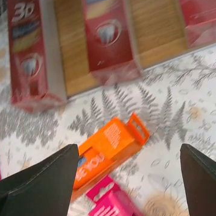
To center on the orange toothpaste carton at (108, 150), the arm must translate left.
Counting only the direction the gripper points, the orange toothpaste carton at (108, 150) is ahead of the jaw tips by 6cm.
